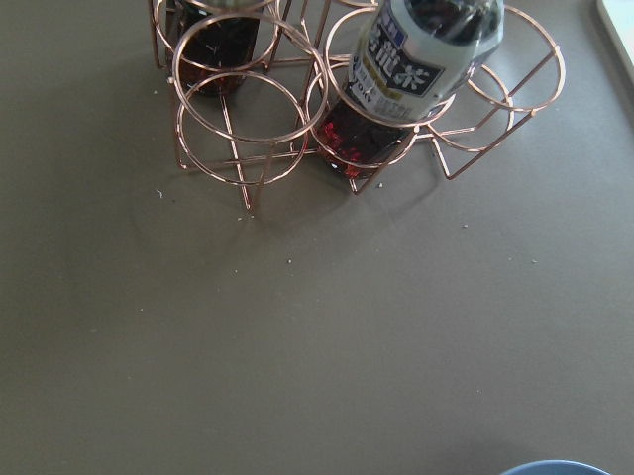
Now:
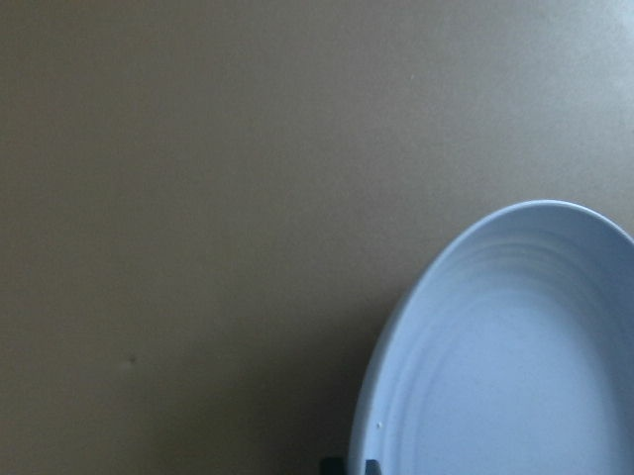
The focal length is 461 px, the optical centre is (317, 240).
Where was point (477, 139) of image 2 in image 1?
[526, 430]
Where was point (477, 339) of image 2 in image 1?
out of view
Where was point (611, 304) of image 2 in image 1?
out of view
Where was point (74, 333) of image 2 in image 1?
out of view
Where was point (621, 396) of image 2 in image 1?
out of view
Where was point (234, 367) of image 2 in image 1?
out of view
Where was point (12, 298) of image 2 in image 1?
out of view
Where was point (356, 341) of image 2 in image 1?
out of view
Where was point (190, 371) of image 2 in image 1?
out of view
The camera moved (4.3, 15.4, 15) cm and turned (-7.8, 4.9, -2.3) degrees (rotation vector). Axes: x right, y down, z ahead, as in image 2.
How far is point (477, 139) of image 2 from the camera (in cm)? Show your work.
In image 1: (526, 430)
Lens distortion: small
Corrected for the turn = (526, 430) rotated by (7.8, -4.9, 2.3) degrees = (466, 362)
Parallax in y = 362 − 139 = 223 px
Pixels from centre = 362 − 240 = 122 px
Depth = (focal length × move down − pixels from centre × move ahead) / parallax = (461 × 15.4 − 122 × 15) / 223 = (7099.4 − 1830) / 223 = 5269.4 / 223 = 23.6 cm
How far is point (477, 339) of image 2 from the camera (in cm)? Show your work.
In image 1: out of view, so can't triangulate
Depth ≈ 20.0 cm
